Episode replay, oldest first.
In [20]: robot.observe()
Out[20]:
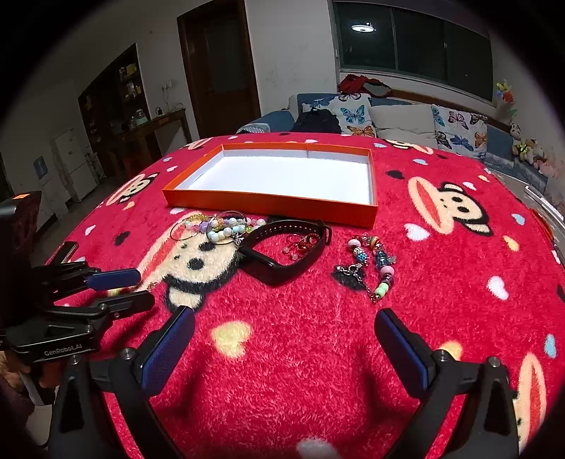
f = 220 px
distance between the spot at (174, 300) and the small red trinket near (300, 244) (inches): 5.2
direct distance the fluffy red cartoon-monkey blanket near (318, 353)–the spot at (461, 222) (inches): 9.9
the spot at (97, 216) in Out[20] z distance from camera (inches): 13.8
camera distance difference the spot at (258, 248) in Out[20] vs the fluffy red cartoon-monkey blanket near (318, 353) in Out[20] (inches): 3.3
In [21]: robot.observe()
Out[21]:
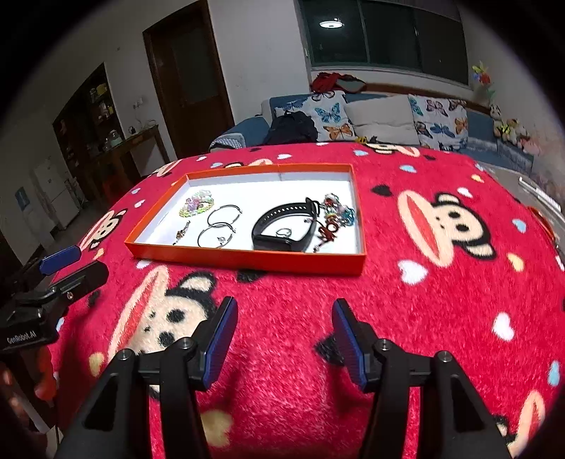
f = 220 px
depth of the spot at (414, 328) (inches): 5.7
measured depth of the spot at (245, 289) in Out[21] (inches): 8.0
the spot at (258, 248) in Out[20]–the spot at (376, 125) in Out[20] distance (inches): 69.4
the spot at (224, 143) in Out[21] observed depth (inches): 49.4
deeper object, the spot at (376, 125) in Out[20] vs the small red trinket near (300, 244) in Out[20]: spot at (376, 125) in Out[20]
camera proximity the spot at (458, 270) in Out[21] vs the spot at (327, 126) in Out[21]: spot at (458, 270) in Out[21]
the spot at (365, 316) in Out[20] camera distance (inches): 5.9
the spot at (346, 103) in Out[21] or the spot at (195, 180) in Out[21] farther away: spot at (346, 103) in Out[21]
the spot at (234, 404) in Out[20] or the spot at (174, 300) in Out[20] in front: spot at (234, 404) in Out[20]
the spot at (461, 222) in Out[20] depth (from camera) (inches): 8.5
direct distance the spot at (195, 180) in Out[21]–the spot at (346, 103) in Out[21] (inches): 62.7
